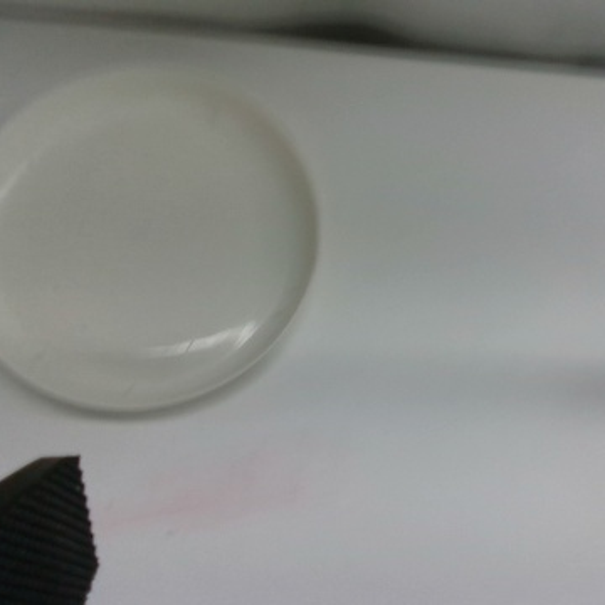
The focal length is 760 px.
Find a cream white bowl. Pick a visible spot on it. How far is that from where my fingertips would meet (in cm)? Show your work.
Where the fingertips would meet: at (412, 511), depth ≈ 11.9 cm
Cream white bowl: at (138, 236), depth ≈ 41.7 cm
Forward = object depth - fingertip depth = 41.7 - 11.9 = 29.8 cm
Right of the fingertips ≈ -13.2 cm
Down from the fingertips ≈ -7.1 cm
Total distance = √(forward² + right² + down²) = √(29.8² + (-13.2)² + (-7.1)²) = 33.4 cm
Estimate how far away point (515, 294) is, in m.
0.43
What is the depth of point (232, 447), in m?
0.39
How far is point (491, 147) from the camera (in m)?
0.46
